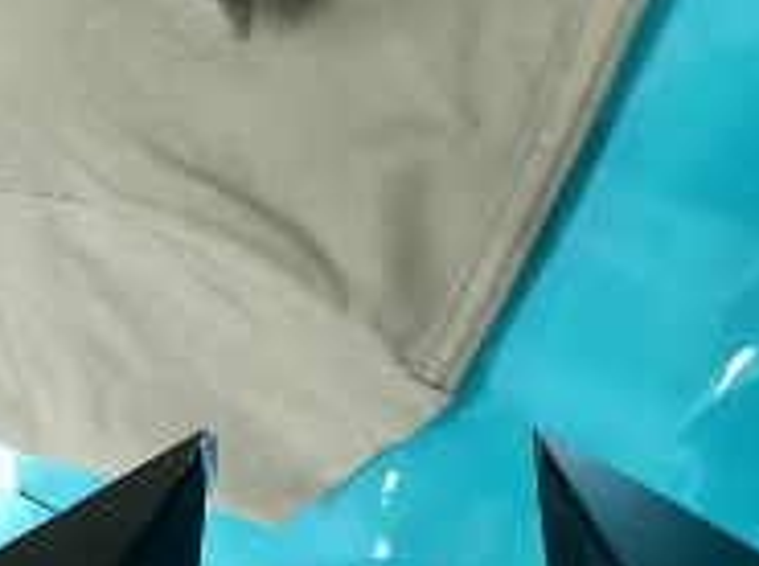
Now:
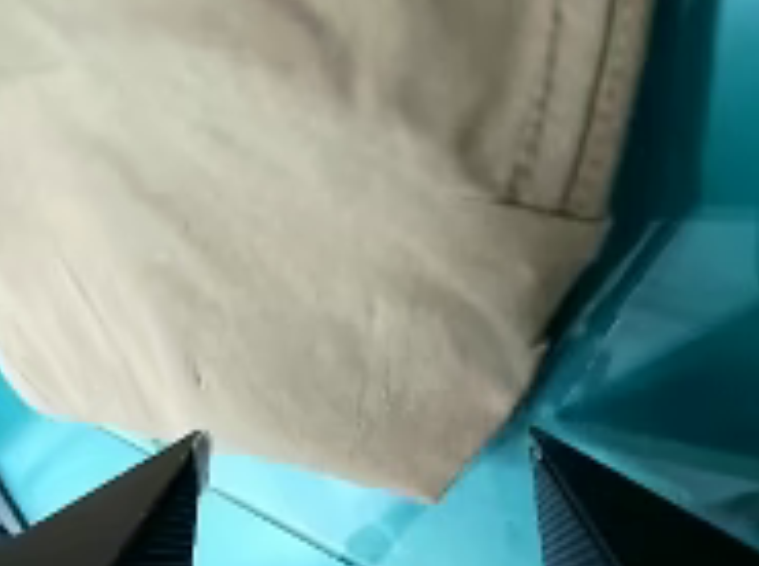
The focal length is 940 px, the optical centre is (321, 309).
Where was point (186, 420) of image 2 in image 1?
[76, 448]
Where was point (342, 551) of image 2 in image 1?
out of view
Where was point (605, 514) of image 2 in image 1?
on the gripper
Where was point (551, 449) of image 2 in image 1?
on the gripper
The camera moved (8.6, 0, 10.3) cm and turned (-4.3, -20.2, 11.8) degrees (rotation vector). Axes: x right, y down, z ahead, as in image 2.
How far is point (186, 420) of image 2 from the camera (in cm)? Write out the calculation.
In image 1: (76, 448)
Lens distortion: small
Without the rotation = (76, 448) rotated by (4.3, 20.2, -11.8) degrees = (437, 386)
Disparity in x = 437 - 186 = 251 px
Pixels from centre = 437 - 321 = 116 px
Depth = (focal length × move right - pixels from centre × move ahead) / disparity = (940 × 8.6 - 116 × 10.3) / 251 = (8084 - 1194.8) / 251 = 6889.2 / 251 = 27.4 cm
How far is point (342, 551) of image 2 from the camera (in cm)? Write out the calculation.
In image 1: out of view, so can't triangulate
Depth by eye ≈ 27.4 cm
